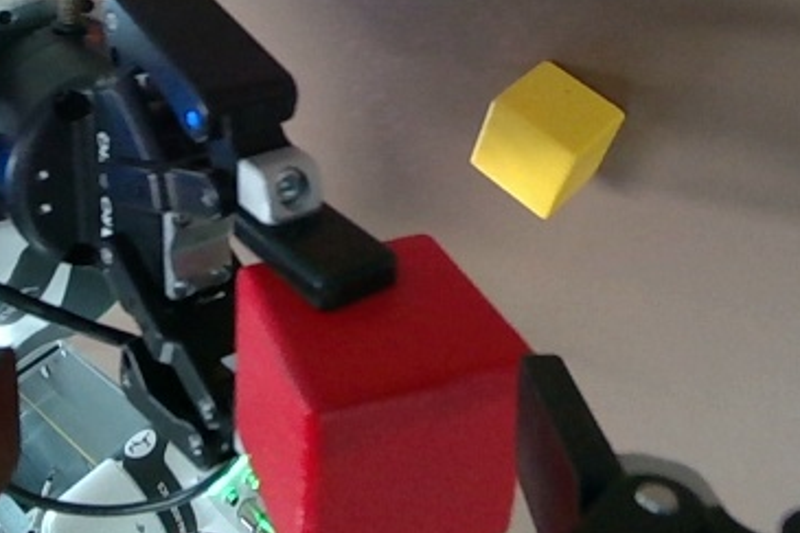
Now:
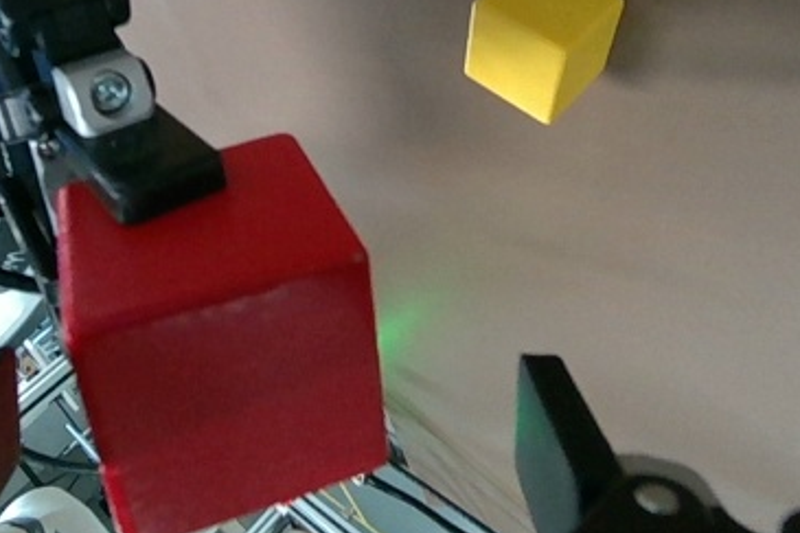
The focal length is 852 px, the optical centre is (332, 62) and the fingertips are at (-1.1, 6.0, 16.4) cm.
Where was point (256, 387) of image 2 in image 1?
[431, 467]
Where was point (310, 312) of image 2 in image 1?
[480, 406]
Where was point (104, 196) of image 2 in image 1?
[299, 282]
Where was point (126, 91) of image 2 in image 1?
[301, 185]
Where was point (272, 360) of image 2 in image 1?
[446, 445]
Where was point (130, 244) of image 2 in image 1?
[329, 329]
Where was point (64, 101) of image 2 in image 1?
[245, 189]
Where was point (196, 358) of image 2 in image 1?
[389, 438]
